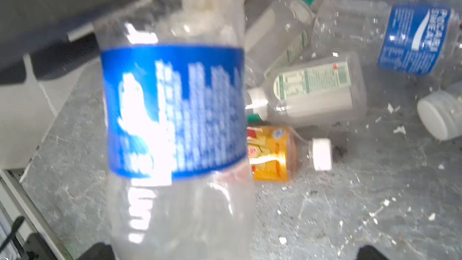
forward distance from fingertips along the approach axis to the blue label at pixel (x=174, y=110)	12 millimeters
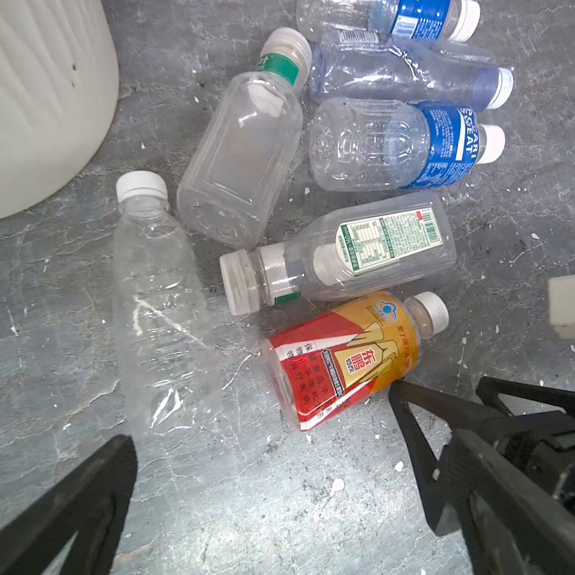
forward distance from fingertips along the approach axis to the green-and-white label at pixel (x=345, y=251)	129 millimeters
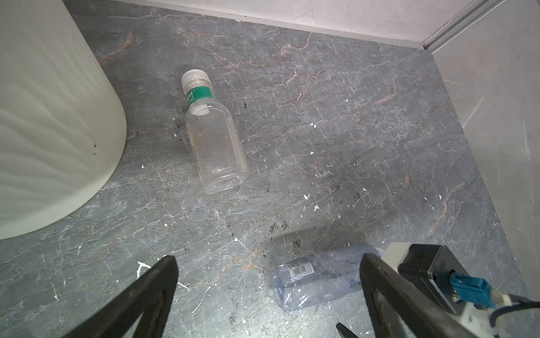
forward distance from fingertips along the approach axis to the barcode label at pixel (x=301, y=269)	95 millimeters
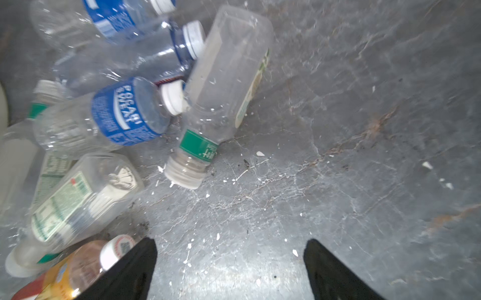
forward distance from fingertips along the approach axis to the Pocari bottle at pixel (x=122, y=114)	97 millimeters
